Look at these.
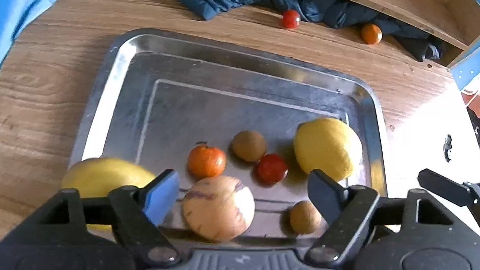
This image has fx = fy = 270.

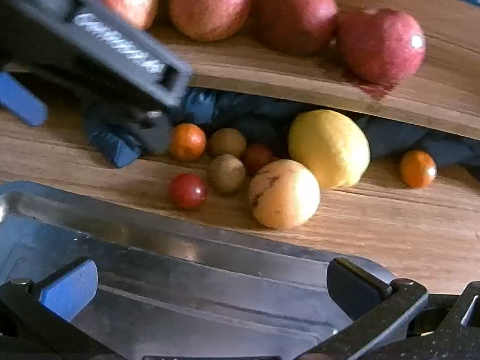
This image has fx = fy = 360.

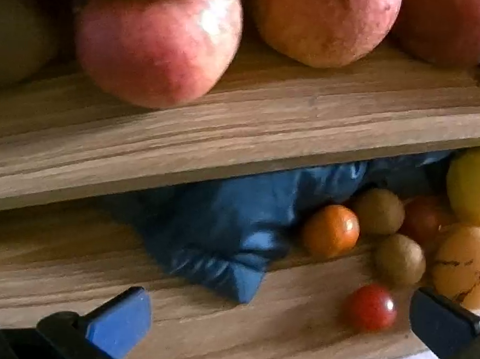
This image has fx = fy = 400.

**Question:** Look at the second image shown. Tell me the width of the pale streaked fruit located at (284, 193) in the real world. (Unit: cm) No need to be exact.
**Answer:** 5 cm

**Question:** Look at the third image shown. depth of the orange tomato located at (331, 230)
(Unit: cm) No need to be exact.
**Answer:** 20 cm

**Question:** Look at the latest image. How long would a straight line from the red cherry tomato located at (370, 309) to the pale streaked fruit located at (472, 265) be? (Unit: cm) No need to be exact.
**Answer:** 6 cm

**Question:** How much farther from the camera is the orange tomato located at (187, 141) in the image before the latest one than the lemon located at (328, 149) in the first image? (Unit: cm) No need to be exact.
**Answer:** 5 cm

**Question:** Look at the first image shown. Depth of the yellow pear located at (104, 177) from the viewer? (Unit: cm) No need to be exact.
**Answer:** 15 cm

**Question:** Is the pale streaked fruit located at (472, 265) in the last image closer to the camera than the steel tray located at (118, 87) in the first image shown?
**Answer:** Yes

